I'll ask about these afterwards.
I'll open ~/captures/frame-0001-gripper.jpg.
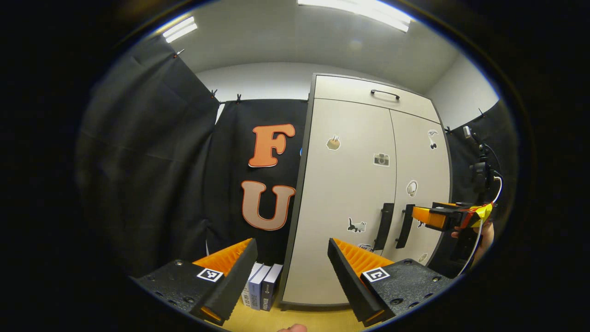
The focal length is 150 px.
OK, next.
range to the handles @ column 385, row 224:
29.0cm
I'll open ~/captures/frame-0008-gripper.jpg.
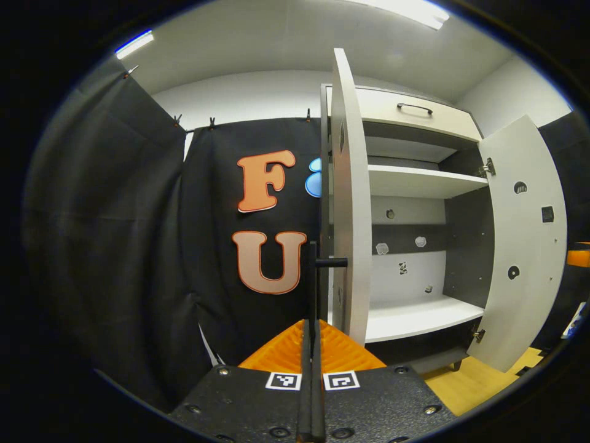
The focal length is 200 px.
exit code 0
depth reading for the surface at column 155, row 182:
64.7cm
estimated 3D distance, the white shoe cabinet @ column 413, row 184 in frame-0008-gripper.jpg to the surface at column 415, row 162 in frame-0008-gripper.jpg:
29.2cm
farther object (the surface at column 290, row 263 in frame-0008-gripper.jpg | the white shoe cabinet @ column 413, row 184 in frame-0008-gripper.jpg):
the surface at column 290, row 263 in frame-0008-gripper.jpg
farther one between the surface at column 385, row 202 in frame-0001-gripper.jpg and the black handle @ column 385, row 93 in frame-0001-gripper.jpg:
the black handle @ column 385, row 93 in frame-0001-gripper.jpg
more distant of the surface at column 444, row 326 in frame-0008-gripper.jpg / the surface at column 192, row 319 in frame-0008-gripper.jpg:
the surface at column 192, row 319 in frame-0008-gripper.jpg
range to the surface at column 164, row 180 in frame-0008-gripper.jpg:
70.4cm
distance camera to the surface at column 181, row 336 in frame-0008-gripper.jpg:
61.9cm
